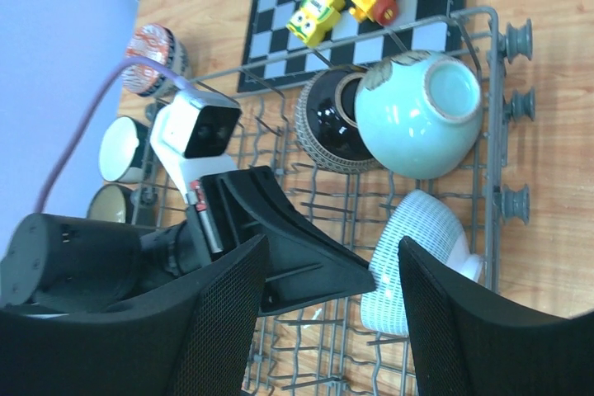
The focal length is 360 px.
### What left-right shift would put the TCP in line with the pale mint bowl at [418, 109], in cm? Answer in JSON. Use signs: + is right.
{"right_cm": 6.1}

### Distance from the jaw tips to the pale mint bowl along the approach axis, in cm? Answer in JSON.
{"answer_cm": 14.5}

